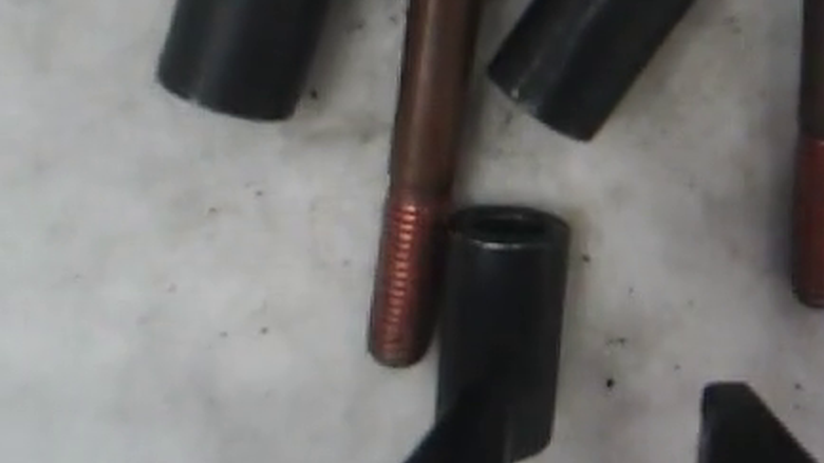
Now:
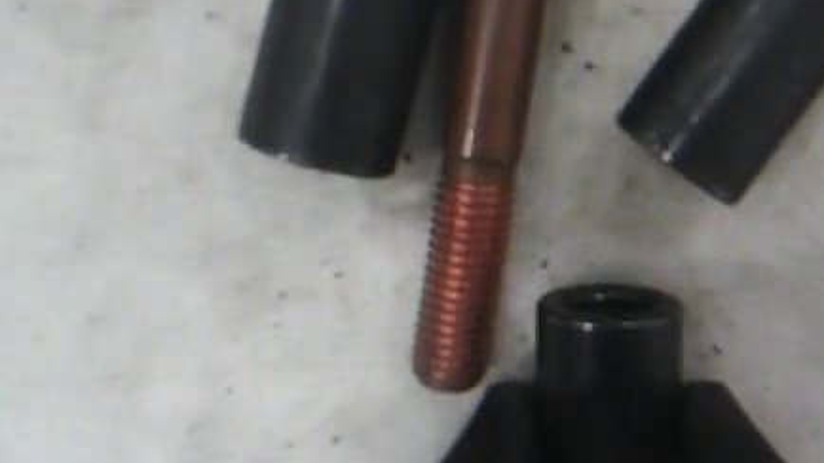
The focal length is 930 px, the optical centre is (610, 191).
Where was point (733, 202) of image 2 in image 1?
[588, 138]
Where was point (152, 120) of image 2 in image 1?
[92, 61]
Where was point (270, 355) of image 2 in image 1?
[206, 261]
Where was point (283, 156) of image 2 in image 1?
[197, 101]
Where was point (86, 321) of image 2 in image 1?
[48, 232]
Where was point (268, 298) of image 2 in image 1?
[201, 214]
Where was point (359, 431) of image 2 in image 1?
[285, 324]
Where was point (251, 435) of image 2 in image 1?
[194, 326]
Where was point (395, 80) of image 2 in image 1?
[291, 34]
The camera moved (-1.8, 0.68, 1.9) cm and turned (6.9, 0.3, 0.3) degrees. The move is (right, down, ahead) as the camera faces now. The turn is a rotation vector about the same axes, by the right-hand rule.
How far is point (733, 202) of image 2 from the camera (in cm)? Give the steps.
Same point in image 1: (588, 138)
Lens distortion: small
Without the rotation = (588, 138) rotated by (-6.9, -0.3, -0.3) degrees = (583, 250)
Shift in x = 583 - 733 = -150 px
Pixels from centre = 583 - 610 = -27 px
Depth = (focal length * move right - pixels from centre * move ahead) / shift = (930 * (-1.8) - (-27) * 1.9) / (-150) = (-1674 - (-51.3)) / (-150) = -1622.7 / (-150) = 10.8 cm
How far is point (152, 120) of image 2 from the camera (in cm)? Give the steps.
Same point in image 1: (92, 61)
Lens distortion: small
Without the rotation = (92, 61) rotated by (-6.9, -0.3, -0.3) degrees = (90, 176)
Shift in x = 90 - 152 = -62 px
Pixels from centre = 90 - 610 = -520 px
Depth = (focal length * move right - pixels from centre * move ahead) / shift = (930 * (-1.8) - (-520) * 1.9) / (-62) = (-1674 - (-988)) / (-62) = -686 / (-62) = 11.1 cm
